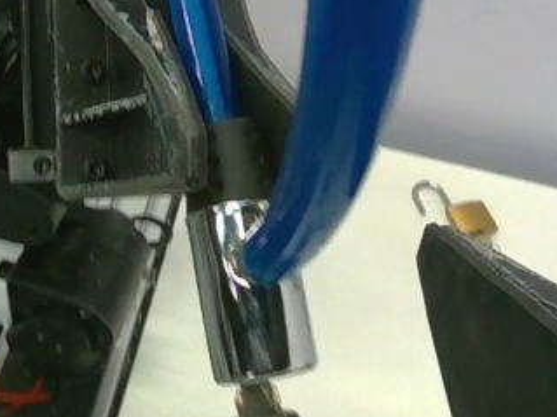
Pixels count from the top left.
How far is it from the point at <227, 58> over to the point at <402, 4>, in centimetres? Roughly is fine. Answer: Approx. 12 cm
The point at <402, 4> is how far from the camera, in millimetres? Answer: Approx. 67 mm
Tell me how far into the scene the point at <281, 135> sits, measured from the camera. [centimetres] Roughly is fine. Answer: Approx. 18 cm
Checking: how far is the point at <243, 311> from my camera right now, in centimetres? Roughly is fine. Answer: Approx. 17 cm
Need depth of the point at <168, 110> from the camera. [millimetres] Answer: Approx. 174 mm
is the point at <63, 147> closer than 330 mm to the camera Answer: Yep
